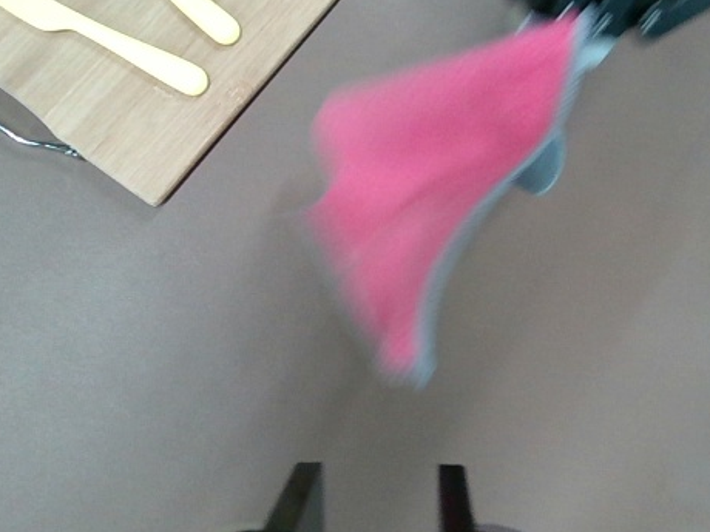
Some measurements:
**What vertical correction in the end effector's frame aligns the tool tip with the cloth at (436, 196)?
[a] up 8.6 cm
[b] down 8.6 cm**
a

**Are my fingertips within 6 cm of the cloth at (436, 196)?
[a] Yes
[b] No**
b

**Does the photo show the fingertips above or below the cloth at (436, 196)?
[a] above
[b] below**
b

